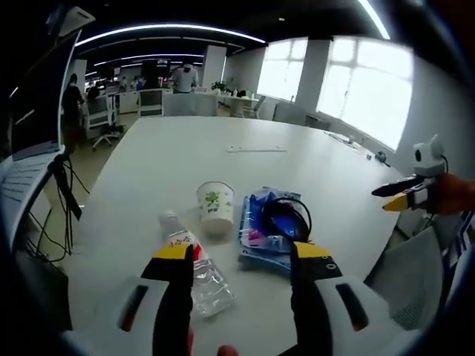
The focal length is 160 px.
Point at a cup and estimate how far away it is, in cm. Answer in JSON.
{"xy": [215, 196], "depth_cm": 26.5}
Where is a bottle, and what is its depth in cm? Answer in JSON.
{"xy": [211, 294], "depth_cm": 16.9}
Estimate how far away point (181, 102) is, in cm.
102.2
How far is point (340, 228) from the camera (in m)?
0.323
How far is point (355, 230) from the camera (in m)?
0.320
